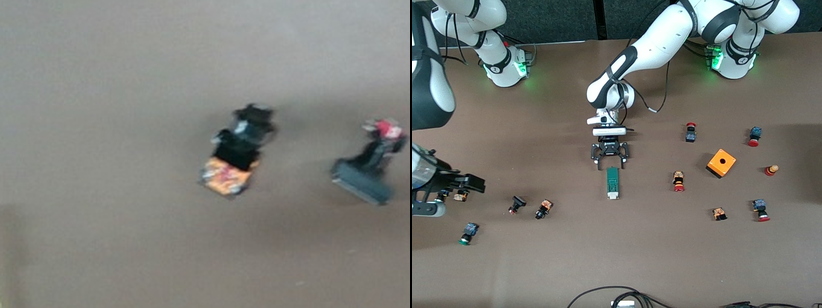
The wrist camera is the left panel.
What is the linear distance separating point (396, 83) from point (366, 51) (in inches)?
1.42

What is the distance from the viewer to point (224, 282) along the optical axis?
530mm

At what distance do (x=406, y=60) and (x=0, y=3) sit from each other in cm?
34.4

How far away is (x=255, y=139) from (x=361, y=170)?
0.289 feet

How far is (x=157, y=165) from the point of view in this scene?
0.52 metres

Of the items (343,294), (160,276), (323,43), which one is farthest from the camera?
(160,276)

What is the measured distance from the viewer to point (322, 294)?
510mm

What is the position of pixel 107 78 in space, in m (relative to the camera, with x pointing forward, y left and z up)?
(0.521, 0.080, 0.064)

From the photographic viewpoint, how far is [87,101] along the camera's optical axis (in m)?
0.53

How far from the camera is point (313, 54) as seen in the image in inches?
18.65

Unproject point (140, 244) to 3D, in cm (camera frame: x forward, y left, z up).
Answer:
(54.2, 5.4, -8.0)

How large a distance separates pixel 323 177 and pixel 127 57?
19.4 cm

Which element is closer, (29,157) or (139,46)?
(139,46)

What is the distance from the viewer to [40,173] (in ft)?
1.81

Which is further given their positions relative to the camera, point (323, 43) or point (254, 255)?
point (254, 255)

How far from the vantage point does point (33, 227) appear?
1.852ft

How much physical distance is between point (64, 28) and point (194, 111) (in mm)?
130

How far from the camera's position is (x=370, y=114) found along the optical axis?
471mm

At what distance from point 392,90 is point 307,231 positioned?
0.459 ft

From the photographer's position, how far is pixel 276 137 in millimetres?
494

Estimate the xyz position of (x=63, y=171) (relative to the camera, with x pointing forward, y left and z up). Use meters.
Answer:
(0.547, 0.121, -0.015)

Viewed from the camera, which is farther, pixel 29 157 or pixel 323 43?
pixel 29 157

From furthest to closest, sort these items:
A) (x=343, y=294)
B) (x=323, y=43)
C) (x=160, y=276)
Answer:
(x=160, y=276)
(x=343, y=294)
(x=323, y=43)
